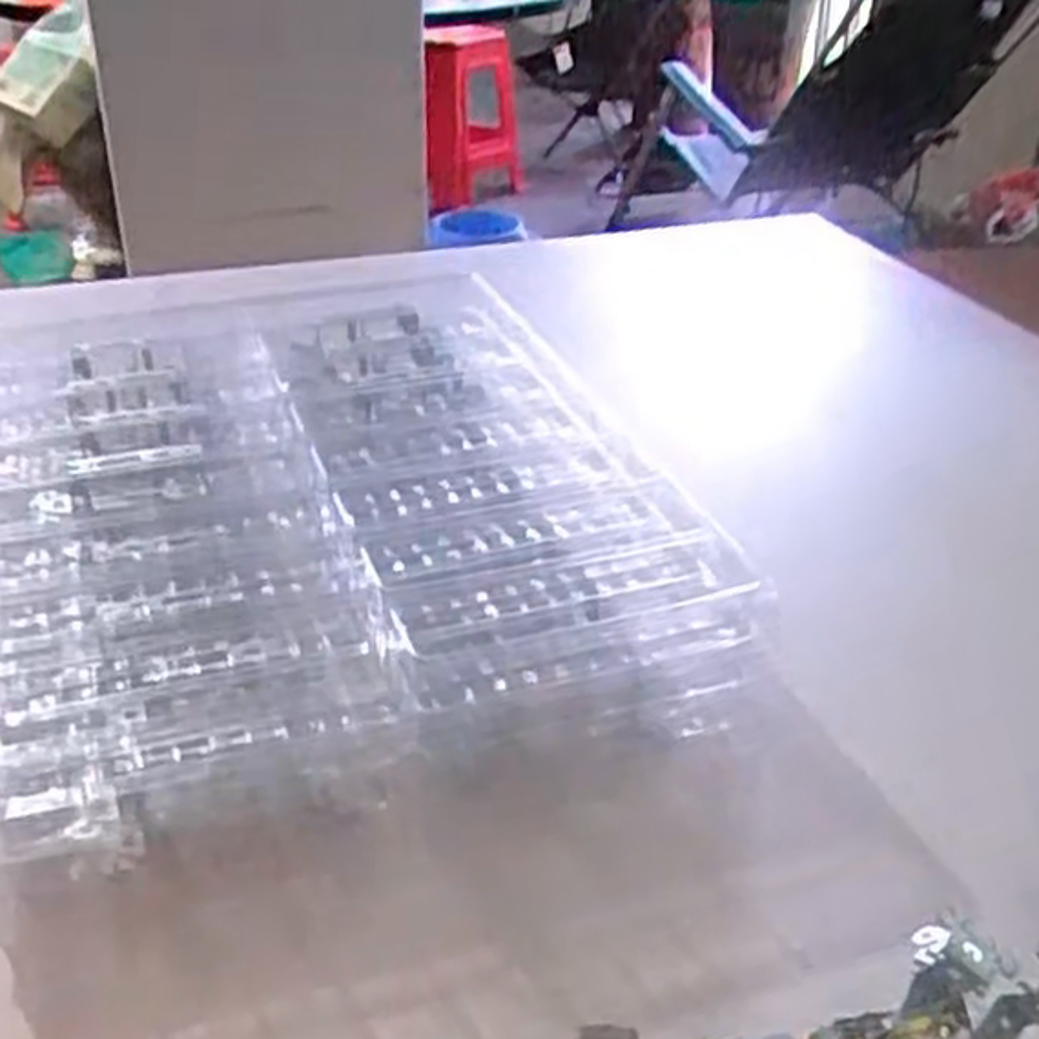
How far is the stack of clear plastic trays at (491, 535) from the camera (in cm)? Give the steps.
Edge pixels: (477, 277), (668, 732)
Actual size: about 28.3 cm
Apparent size = sqrt((668 - 477)^2 + (732 - 277)^2) = 493 px
Focal length: about 1200 px
Depth = focal length * actual size / apparent size = 1200 * 28.3 / 493 = 68.9 cm
